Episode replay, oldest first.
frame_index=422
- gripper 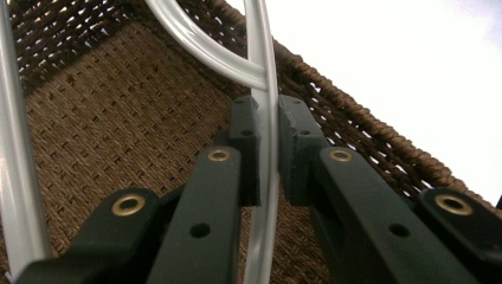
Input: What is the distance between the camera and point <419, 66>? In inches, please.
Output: Point <419, 66> sits 12.0 in from the camera.
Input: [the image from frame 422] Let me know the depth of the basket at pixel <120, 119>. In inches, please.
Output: The depth of the basket at pixel <120, 119> is 10.1 in.
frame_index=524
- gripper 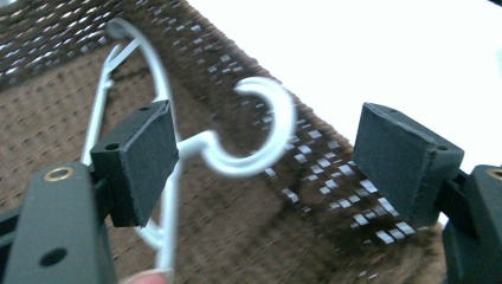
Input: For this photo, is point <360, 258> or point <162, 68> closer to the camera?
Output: Between point <360, 258> and point <162, 68>, the lens is nearest to point <360, 258>.
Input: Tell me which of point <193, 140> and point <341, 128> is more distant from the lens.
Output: Of point <193, 140> and point <341, 128>, the more remote from the camera is point <341, 128>.
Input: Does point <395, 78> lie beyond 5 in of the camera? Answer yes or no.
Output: yes
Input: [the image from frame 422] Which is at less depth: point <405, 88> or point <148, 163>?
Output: When point <405, 88> and point <148, 163> are compared by distance to the camera, the closer is point <148, 163>.
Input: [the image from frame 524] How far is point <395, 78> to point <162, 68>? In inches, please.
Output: The Euclidean distance from point <395, 78> to point <162, 68> measures 11.9 in.
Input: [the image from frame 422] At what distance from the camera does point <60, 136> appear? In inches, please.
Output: The z-distance from the camera to point <60, 136> is 9.7 in.
